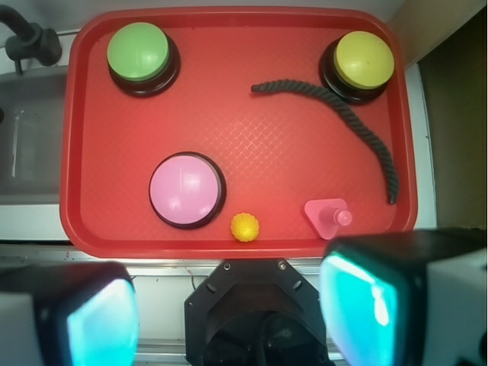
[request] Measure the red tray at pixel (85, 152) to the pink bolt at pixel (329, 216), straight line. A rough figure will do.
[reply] ~29 cm
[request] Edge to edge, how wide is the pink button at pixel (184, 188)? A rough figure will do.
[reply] Looks like 8 cm.
